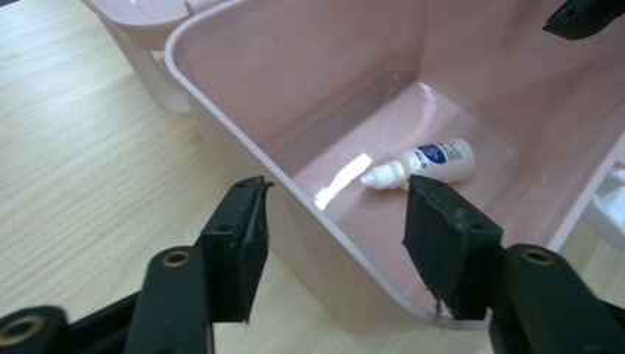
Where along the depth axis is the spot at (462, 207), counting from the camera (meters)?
0.081
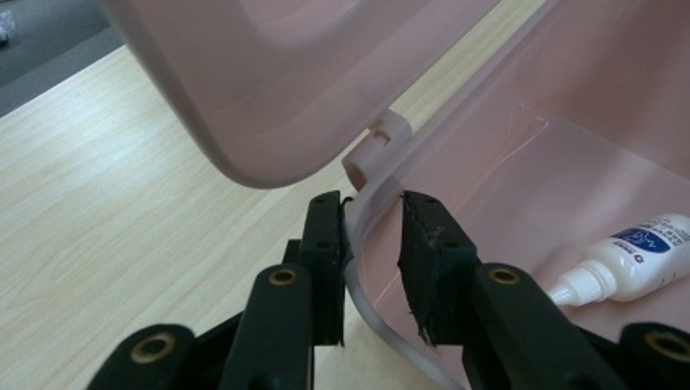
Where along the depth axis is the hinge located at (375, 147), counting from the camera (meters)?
0.076
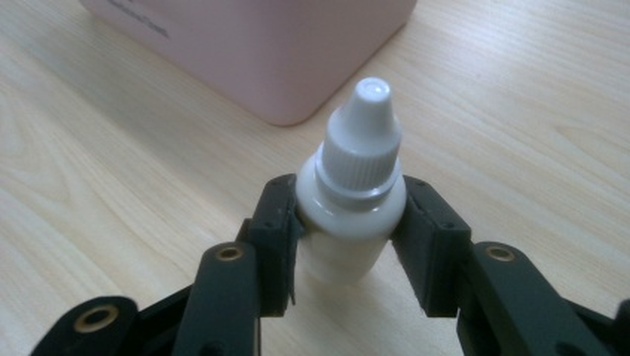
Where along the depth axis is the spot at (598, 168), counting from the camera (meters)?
0.161
